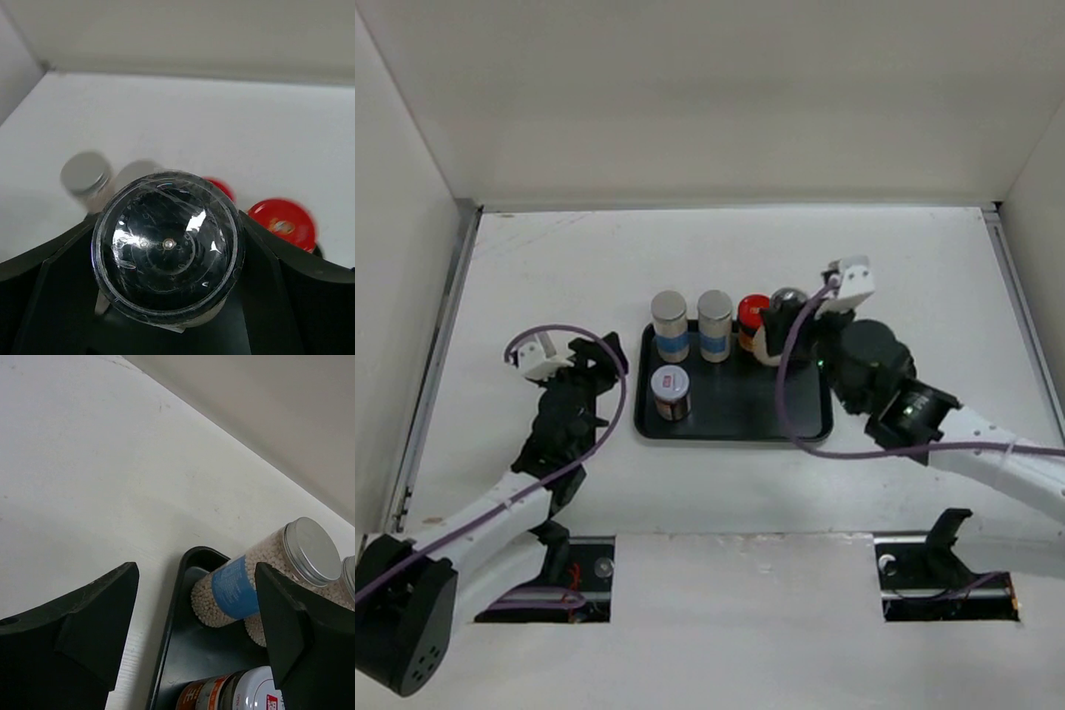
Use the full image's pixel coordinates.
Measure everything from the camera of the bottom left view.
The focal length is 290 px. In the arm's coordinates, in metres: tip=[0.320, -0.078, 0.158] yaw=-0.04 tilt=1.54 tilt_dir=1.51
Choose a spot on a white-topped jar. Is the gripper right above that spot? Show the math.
White-topped jar: pixel (258, 692)
Where the gripper would land: (96, 641)
Error right in the picture ≈ 0.090 m
Error up in the picture ≈ -0.041 m
Picture right, in the arm's axes = (cos(yaw), sin(yaw)) = (cos(-0.04), sin(-0.04)) = (0.999, -0.040)
Picture up, in the arm's axes = (-sin(yaw), cos(yaw)) = (0.040, 0.999)
Move = error right * picture right + error up * picture up = 0.090 * (0.999, -0.040) + (-0.041) * (0.040, 0.999) = (0.088, -0.045) m
New position = tip + move = (0.320, -0.078) + (0.088, -0.045) = (0.408, -0.123) m
Distance to move = sqrt(0.088^2 + (-0.045)^2) = 0.099 m
Lined up (within 0.02 m)? 0.099 >= 0.02, so no
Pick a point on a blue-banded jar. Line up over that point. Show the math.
Blue-banded jar: pixel (249, 580)
Where the gripper would land: (96, 641)
Error right in the picture ≈ 0.091 m
Error up in the picture ≈ 0.046 m
Picture right, in the arm's axes = (cos(yaw), sin(yaw)) = (cos(-0.04), sin(-0.04)) = (0.999, -0.040)
Picture up, in the arm's axes = (-sin(yaw), cos(yaw)) = (0.040, 0.999)
Move = error right * picture right + error up * picture up = 0.091 * (0.999, -0.040) + 0.046 * (0.040, 0.999) = (0.093, 0.042) m
New position = tip + move = (0.320, -0.078) + (0.093, 0.042) = (0.413, -0.036) m
Distance to move = sqrt(0.093^2 + 0.042^2) = 0.102 m
Already lined up (within 0.02 m)? 0.102 >= 0.02, so no
